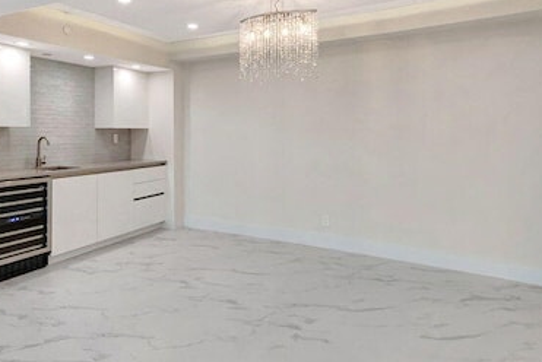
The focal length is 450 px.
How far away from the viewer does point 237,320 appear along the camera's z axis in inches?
129

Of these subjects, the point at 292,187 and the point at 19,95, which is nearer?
the point at 19,95

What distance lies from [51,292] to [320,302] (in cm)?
221

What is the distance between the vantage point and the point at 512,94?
13.5 ft

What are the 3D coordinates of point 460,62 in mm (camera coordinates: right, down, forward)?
(1846, -1169, 4321)

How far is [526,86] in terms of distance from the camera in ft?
13.2

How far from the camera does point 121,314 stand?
3.33 m

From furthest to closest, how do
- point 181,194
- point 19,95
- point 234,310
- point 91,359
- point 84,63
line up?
1. point 181,194
2. point 84,63
3. point 19,95
4. point 234,310
5. point 91,359

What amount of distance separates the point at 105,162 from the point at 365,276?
12.0 ft

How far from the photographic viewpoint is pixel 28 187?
13.5 ft

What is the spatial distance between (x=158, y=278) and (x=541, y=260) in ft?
11.2

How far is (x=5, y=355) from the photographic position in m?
2.73

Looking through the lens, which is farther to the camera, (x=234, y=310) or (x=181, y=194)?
(x=181, y=194)

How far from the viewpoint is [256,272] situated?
14.4 ft

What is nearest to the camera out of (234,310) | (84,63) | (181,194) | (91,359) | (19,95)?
(91,359)

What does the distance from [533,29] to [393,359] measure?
3.13 meters

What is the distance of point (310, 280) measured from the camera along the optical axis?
4167mm

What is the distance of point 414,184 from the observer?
15.4 ft

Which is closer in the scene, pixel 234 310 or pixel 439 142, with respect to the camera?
pixel 234 310

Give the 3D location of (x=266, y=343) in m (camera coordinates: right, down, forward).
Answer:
(-0.03, 1.01, 2.94)

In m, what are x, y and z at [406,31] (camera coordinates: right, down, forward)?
(1.32, -1.47, 4.28)

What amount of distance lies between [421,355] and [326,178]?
2643mm

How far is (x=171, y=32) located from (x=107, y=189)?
189cm
